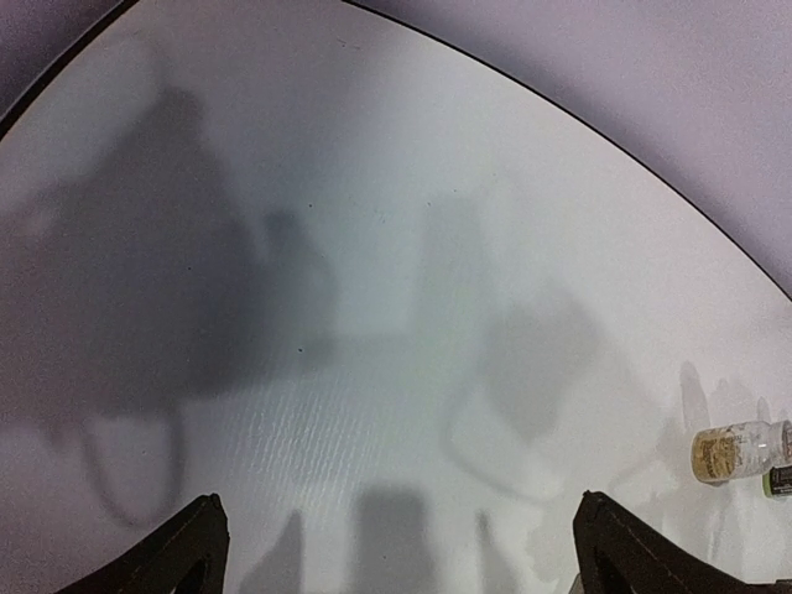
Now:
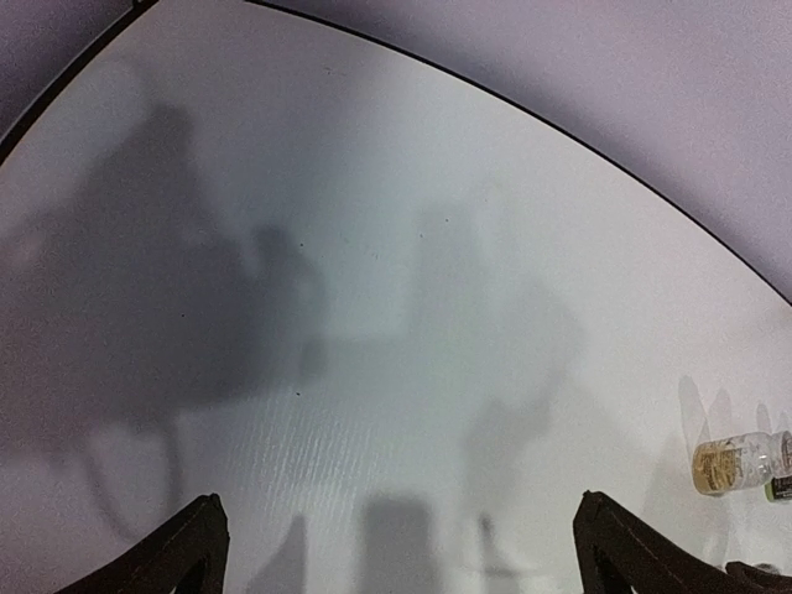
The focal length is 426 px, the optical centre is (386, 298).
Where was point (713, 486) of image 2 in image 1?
[712, 474]
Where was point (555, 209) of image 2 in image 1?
[562, 188]
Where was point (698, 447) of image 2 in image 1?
[698, 434]
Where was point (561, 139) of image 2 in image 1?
[570, 122]
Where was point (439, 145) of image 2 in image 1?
[449, 119]
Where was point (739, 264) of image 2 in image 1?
[744, 258]
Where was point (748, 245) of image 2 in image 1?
[753, 240]
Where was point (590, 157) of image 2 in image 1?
[599, 141]
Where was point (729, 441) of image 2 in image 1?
[729, 428]
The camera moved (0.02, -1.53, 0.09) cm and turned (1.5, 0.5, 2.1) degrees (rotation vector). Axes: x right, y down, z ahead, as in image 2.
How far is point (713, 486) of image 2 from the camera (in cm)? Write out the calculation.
Match in image 1: (712, 474)
Lens distortion: too large to triangulate
Depth ≈ 27.6 cm
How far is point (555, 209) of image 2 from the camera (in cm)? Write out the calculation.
Match in image 1: (562, 188)
Lens distortion: too large to triangulate
Depth ≈ 35.3 cm
